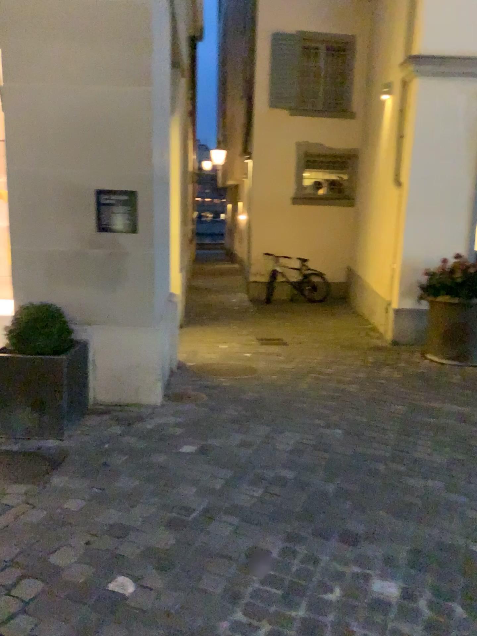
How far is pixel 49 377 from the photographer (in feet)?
10.3

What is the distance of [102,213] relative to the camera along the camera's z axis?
11.6ft

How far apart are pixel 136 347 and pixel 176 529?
5.41 ft

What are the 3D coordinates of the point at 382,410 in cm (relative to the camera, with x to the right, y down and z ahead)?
(110, 75, 396)

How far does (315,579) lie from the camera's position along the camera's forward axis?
1.97 meters

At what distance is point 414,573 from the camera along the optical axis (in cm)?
203

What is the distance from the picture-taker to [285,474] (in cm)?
284

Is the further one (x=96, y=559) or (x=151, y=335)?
(x=151, y=335)

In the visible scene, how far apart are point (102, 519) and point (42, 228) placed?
208 cm

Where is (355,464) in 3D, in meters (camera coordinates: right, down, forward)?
(0.67, 0.88, 3.00)

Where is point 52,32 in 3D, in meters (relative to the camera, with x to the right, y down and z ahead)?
(-1.18, -1.78, 3.33)

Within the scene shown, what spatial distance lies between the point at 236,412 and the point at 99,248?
4.91 ft

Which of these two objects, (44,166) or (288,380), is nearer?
(44,166)

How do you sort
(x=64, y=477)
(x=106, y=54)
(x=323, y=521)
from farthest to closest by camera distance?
1. (x=106, y=54)
2. (x=64, y=477)
3. (x=323, y=521)

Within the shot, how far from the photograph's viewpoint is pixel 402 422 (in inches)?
146

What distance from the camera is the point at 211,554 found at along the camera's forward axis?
2094 millimetres

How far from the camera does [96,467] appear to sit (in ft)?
9.13

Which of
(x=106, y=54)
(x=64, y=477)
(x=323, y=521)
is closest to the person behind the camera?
(x=323, y=521)

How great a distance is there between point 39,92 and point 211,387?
249 centimetres

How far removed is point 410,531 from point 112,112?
2.98 metres

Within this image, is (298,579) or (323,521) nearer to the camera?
(298,579)

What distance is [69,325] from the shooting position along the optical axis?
143 inches

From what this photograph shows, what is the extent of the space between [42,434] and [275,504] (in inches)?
58.3
